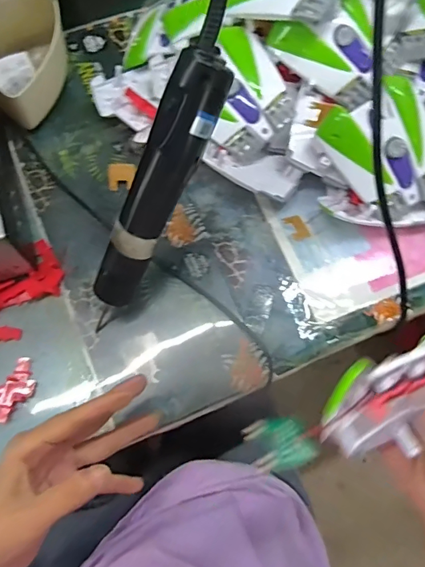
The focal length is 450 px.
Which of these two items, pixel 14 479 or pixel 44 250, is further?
pixel 44 250

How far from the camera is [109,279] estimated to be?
363mm

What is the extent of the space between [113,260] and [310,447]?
20.7 cm

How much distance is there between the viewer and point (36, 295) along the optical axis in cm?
40.6

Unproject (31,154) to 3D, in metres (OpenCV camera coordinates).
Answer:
(-0.184, -0.130, 0.453)

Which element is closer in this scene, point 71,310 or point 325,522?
point 71,310

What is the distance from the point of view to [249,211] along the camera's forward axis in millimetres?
445

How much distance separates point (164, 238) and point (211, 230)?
0.152 feet

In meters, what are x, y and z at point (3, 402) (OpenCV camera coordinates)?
(-0.170, 0.096, 0.366)

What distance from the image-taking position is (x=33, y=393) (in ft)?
1.245

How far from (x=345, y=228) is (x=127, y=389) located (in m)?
0.256

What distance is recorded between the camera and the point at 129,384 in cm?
32.3

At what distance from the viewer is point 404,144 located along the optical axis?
0.384 meters

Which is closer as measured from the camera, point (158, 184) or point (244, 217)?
point (158, 184)

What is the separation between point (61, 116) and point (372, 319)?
1.234 feet

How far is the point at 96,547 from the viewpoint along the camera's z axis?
45.0 centimetres

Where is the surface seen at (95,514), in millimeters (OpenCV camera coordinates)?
(-117, 231, 457)

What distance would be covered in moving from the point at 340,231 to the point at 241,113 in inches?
5.72

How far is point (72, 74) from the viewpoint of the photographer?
1.596ft

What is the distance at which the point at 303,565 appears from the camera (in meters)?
0.462

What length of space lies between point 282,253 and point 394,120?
5.83 inches

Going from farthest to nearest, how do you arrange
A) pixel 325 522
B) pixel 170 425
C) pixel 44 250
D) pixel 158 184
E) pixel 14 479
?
pixel 325 522 > pixel 44 250 > pixel 170 425 > pixel 158 184 > pixel 14 479

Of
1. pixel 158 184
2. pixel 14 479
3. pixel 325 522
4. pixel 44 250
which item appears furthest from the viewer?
pixel 325 522
